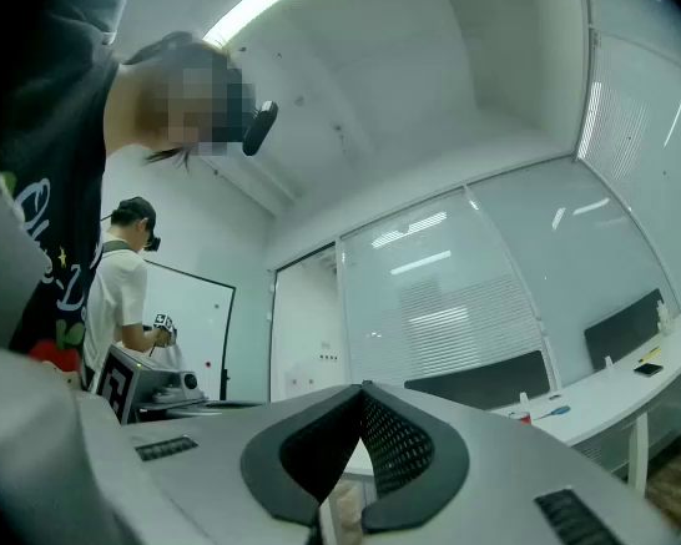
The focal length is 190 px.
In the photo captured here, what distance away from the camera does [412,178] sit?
1.700 metres

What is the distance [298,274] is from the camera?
209.3 centimetres

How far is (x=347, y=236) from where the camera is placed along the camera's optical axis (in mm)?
1840

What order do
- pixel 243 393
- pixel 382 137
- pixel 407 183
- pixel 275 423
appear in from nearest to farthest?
1. pixel 275 423
2. pixel 243 393
3. pixel 407 183
4. pixel 382 137

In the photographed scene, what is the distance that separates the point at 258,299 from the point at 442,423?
2115 millimetres

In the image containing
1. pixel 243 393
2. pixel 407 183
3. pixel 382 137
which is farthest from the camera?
pixel 382 137

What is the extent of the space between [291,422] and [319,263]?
6.349 ft

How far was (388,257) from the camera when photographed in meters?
1.457

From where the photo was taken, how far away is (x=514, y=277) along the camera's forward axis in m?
0.860

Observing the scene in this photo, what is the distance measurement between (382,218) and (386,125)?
1525 millimetres

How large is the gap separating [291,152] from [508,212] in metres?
2.586

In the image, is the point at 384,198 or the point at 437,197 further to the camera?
the point at 384,198

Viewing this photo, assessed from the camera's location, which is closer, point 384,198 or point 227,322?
point 227,322

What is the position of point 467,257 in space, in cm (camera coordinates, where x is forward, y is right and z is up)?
(109.4, 84.0, 11.3)

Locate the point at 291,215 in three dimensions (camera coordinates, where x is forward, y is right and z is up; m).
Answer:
(2.631, -0.705, 0.818)

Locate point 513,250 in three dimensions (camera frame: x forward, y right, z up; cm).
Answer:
(92.5, 110.1, 16.7)

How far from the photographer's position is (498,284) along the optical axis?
0.905 meters

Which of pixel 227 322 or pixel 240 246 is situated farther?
pixel 240 246

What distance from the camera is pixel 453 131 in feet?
5.698

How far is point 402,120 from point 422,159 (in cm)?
81.5

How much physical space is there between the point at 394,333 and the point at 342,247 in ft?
3.174

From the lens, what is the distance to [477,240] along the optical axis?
110.1cm

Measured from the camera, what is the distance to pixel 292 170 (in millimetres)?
2553
